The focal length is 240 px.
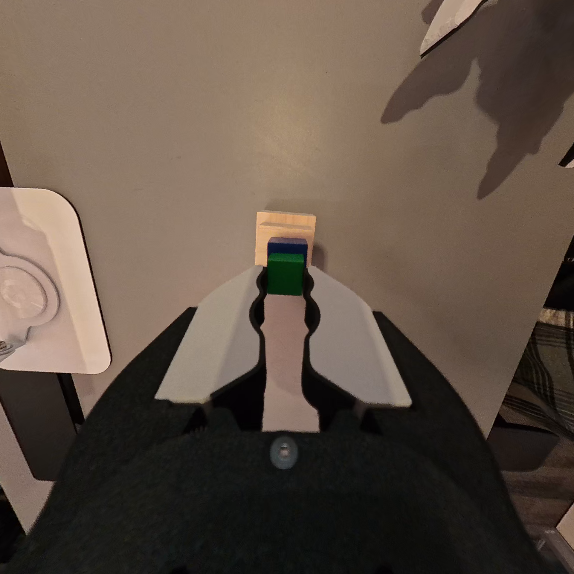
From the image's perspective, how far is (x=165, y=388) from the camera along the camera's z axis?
0.212 ft

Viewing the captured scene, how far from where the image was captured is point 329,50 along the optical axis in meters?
0.205

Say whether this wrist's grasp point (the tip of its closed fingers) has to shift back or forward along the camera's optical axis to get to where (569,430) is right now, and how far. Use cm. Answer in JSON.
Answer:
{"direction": "forward", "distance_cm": 16.2}

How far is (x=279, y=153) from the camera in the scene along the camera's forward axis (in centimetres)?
23.2

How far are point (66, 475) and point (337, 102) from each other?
280mm

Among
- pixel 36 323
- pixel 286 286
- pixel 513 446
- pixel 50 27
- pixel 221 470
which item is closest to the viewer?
pixel 221 470

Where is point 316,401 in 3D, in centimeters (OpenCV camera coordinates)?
(0.9, 3.5, 7.5)

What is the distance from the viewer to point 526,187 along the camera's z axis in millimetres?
236

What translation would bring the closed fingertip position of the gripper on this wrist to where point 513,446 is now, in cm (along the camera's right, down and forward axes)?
(38.7, 28.3, 26.7)

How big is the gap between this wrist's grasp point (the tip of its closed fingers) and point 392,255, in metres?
0.167

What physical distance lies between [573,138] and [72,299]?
541 millimetres

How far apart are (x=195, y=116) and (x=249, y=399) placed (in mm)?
255

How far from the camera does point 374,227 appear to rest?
0.827 feet

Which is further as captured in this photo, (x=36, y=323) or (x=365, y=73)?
(x=36, y=323)

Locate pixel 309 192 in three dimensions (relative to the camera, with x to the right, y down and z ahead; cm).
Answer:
(2.3, -9.5, 24.3)

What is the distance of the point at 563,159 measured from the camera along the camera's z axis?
157mm

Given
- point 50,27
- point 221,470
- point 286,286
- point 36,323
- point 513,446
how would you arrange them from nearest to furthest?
point 221,470 < point 286,286 < point 50,27 < point 36,323 < point 513,446

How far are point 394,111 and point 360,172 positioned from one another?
5.6 centimetres

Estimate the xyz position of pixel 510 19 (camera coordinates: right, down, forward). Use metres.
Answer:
(0.181, -0.217, 0.195)

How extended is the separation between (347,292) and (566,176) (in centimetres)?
29.4

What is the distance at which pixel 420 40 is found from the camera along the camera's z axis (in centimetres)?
20.1

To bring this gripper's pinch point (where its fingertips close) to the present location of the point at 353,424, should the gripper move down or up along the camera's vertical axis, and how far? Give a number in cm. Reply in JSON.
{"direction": "down", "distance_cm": 4.3}

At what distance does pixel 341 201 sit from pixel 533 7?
0.668 ft

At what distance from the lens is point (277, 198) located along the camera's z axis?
24.5 cm

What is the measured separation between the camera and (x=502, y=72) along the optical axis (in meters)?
0.207

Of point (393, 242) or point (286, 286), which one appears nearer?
point (286, 286)

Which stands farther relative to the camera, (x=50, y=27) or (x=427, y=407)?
(x=50, y=27)
